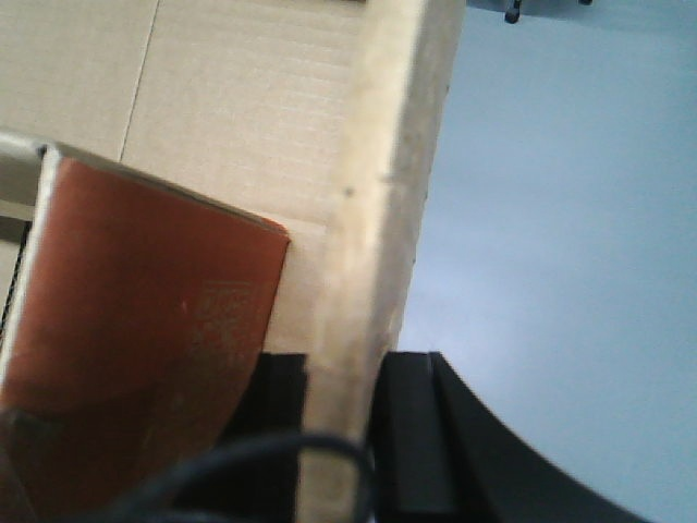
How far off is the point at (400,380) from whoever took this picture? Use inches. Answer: 3.8 inches
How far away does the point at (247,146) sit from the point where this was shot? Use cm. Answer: 27.9 centimeters
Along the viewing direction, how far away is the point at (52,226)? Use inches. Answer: 4.8 inches
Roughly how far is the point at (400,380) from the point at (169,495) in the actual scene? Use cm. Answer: 4.4 centimeters
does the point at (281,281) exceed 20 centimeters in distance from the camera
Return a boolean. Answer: true
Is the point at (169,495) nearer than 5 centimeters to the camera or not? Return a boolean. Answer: false
